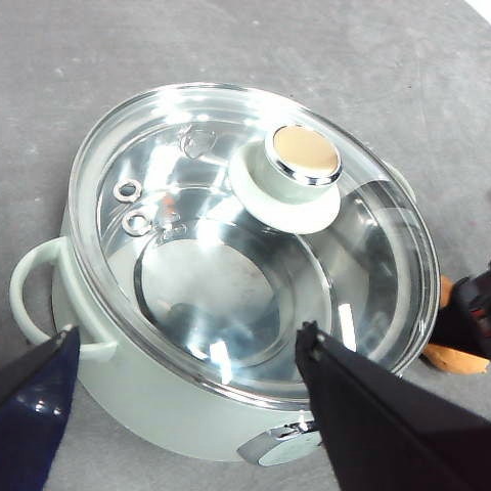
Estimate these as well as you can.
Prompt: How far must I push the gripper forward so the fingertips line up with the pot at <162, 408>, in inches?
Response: It's 3.9 in.

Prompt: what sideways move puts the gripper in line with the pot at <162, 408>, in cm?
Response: About 1.6 cm left, I think.

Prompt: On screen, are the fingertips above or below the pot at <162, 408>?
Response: In the image, the fingertips are above the pot at <162, 408>.

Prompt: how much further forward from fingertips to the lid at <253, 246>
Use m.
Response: Around 0.276 m to go.

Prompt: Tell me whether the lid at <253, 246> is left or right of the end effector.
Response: Going by the photo, right.

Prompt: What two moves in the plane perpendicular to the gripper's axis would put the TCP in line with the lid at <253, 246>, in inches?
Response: Shift 2.2 in right and 2.9 in down.

